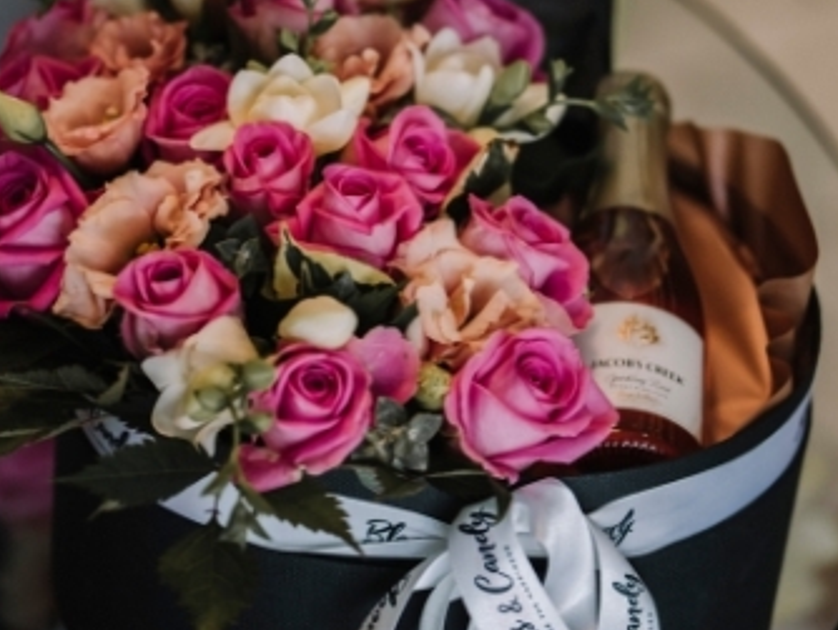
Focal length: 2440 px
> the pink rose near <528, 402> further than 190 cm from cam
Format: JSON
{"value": false}
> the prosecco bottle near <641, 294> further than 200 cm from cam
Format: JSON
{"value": false}
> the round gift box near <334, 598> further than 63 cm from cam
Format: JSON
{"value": true}
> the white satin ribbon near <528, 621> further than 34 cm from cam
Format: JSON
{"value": true}
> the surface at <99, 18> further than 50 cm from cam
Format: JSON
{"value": true}
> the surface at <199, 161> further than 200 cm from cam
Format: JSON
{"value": false}
